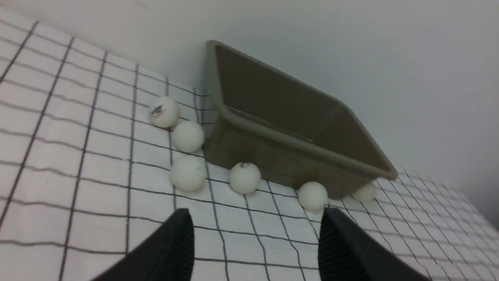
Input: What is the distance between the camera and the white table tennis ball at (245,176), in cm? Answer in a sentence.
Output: The white table tennis ball at (245,176) sits 43.2 cm from the camera.
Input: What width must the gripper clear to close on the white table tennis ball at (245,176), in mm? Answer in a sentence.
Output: The span of the white table tennis ball at (245,176) from edge to edge is 38 mm.
